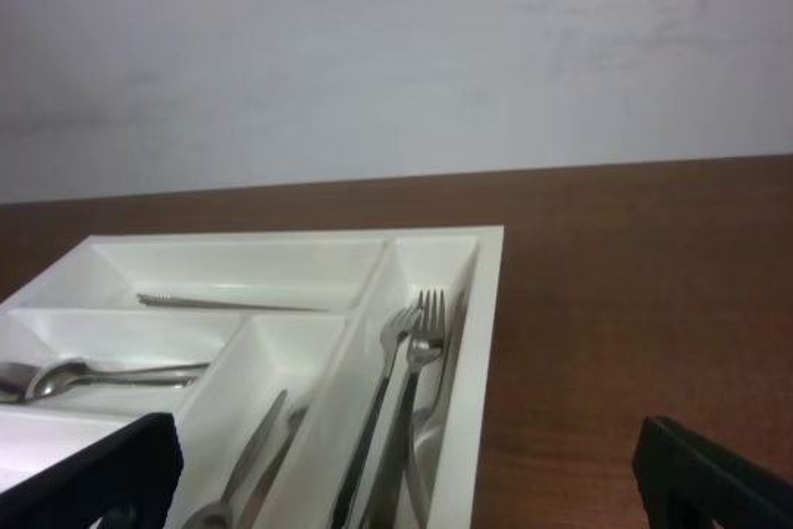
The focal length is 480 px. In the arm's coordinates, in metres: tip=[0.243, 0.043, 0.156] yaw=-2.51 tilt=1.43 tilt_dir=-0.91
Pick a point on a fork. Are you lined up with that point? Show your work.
Fork: pixel (428, 332)
Going straight down, the gripper lands: below the image
Gap right in the image ≈ -0.007 m
Gap up in the image ≈ 0.209 m
Image right, in the arm's axes = (cos(yaw), sin(yaw)) = (cos(-2.51), sin(-2.51)) = (-0.807, -0.590)
Image up, in the arm's axes = (-sin(yaw), cos(yaw)) = (0.590, -0.807)
Move = gap right × image right + gap up × image up = -0.007 × (-0.807, -0.590) + 0.209 × (0.590, -0.807) = (0.129, -0.165) m
Target = tip + move = (0.243, 0.043) + (0.129, -0.165) = (0.372, -0.122) m
Length of the move = √(0.129² + (-0.165)²) = 0.209 m
Lined up (within 0.02 m)? 0.209 ≥ 0.02, so no
